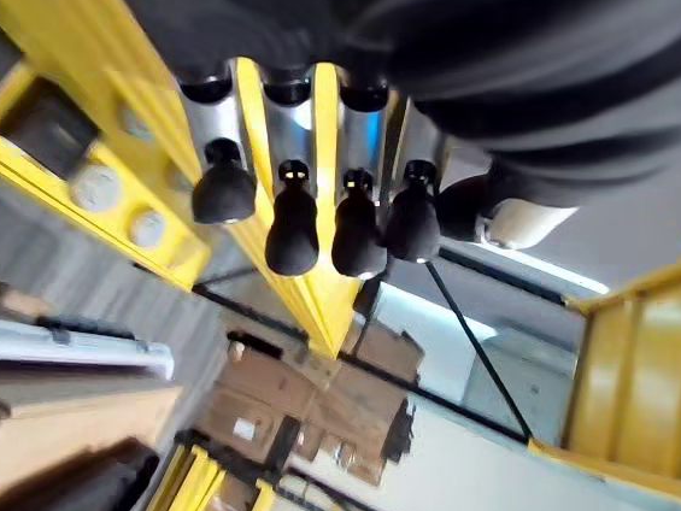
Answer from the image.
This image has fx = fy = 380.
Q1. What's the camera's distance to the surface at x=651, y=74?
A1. The surface at x=651, y=74 sits about 4.8 centimeters away.

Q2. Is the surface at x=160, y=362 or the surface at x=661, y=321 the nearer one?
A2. That's the surface at x=160, y=362.

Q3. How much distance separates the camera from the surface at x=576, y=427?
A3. Depth: 91.8 centimeters.

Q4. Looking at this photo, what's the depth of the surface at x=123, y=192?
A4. Close to 70.3 centimeters.

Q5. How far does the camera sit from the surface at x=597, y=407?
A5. I'd estimate 86.9 centimeters.

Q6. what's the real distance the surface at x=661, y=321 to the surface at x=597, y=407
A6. Somewhere around 24.3 centimeters.

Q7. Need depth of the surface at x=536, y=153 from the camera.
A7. Maybe 6.7 centimeters.

